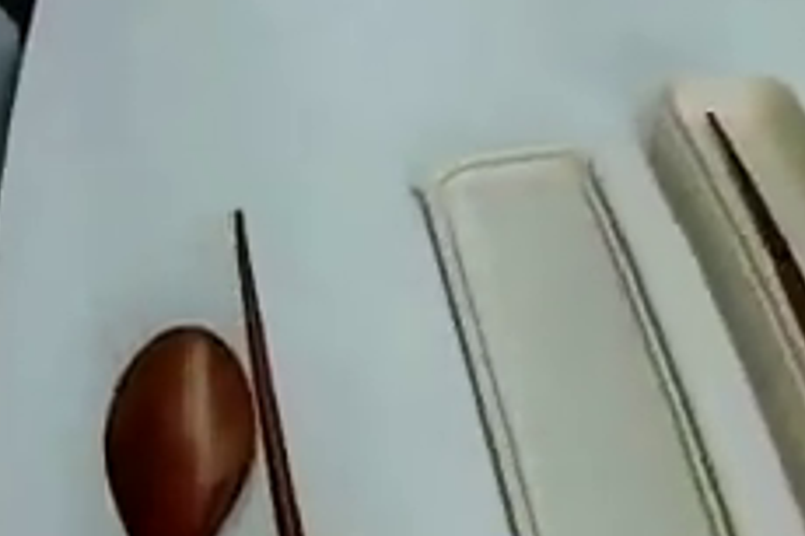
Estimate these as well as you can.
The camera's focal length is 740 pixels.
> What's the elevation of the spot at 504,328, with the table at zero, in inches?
0.0 inches
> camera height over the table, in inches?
7.3 inches
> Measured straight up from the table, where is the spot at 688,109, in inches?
0.6 inches
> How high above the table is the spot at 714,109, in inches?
0.6 inches
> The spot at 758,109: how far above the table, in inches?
0.7 inches
